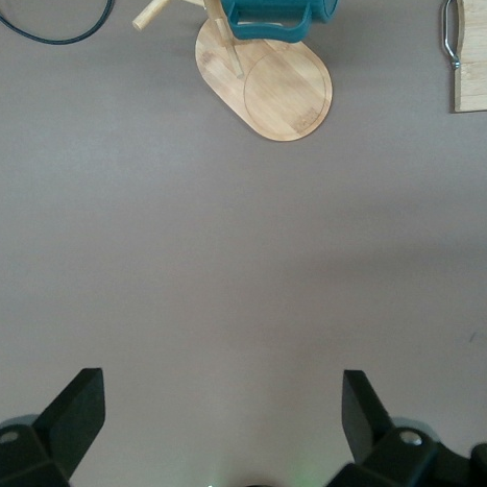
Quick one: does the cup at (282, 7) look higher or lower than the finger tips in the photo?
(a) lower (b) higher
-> b
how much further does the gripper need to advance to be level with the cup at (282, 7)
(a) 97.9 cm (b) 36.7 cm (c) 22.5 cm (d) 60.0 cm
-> c
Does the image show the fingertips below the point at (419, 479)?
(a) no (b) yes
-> a
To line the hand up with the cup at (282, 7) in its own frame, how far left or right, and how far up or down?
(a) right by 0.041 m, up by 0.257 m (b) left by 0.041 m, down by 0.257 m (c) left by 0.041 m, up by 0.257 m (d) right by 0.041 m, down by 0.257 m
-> a
